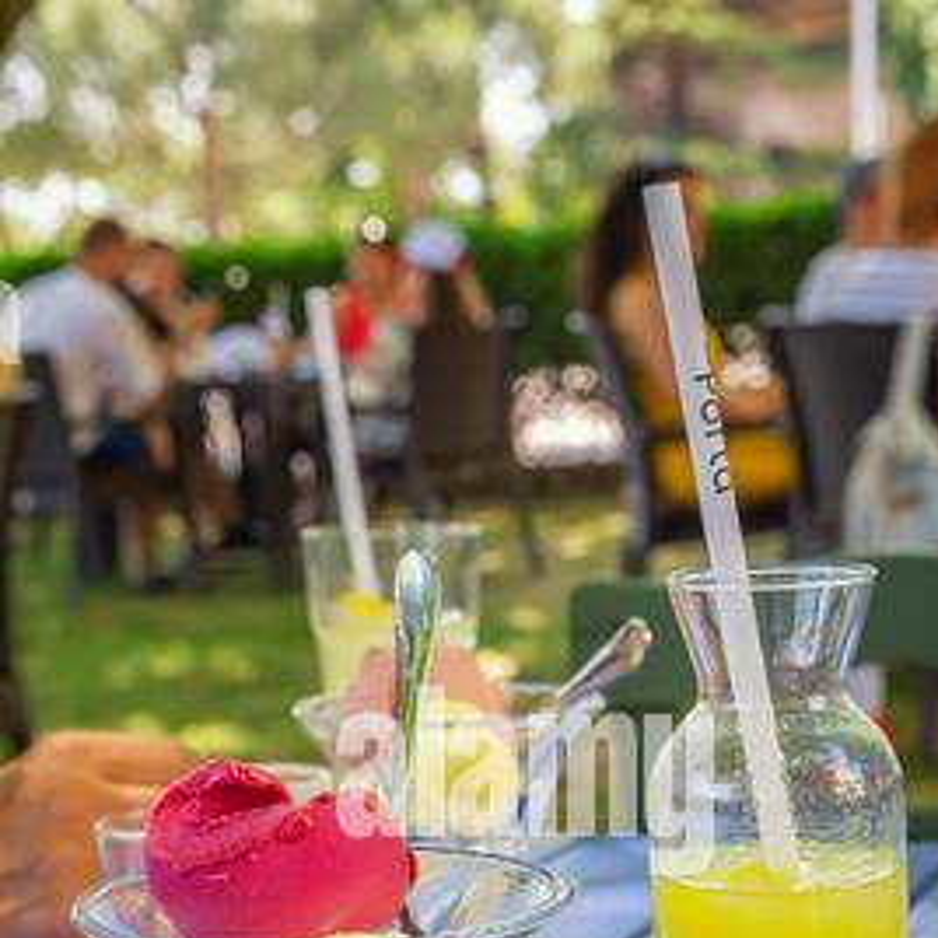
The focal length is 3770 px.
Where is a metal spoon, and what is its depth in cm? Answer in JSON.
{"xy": [411, 673], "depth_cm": 90.2}
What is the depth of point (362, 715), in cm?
114.9
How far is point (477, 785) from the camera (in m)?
1.134
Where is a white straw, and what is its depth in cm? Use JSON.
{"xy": [722, 519], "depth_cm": 84.9}
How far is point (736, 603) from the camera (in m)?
0.856
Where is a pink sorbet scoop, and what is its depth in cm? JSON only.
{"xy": [271, 859], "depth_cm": 84.8}
